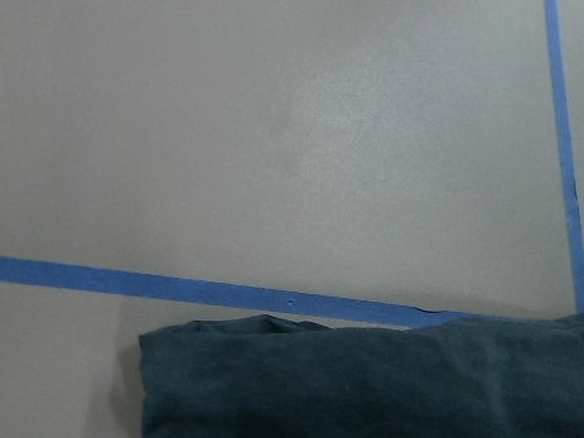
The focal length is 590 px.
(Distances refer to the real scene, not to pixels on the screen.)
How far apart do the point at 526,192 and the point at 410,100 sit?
0.273 feet

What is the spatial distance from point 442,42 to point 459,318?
0.516 ft

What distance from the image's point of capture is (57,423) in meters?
0.23

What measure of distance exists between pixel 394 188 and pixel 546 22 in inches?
6.57

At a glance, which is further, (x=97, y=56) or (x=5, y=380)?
(x=97, y=56)

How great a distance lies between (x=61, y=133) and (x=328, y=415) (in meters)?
0.17

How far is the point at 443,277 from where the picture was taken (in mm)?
303

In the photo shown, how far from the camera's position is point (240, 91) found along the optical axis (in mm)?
286

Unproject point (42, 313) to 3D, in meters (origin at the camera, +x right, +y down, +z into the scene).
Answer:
(-0.100, 0.038, 0.232)

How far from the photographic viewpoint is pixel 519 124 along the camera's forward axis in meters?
0.34

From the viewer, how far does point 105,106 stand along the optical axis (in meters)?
0.26

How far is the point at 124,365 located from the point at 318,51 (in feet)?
0.60

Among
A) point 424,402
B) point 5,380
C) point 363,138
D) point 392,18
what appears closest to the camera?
point 5,380

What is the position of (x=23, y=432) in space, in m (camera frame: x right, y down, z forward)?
(-0.102, 0.081, 0.220)

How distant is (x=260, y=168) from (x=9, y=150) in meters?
0.11

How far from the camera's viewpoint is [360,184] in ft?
0.98

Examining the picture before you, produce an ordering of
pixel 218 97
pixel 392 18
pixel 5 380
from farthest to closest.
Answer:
pixel 392 18
pixel 218 97
pixel 5 380

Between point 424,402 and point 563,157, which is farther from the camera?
point 563,157

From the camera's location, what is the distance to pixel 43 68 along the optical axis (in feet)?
0.83

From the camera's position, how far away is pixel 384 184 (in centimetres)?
30.3

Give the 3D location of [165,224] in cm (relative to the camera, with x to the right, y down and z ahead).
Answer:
(-5.6, 0.2, 25.8)

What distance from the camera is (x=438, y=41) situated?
339mm

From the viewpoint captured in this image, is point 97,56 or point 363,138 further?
point 363,138
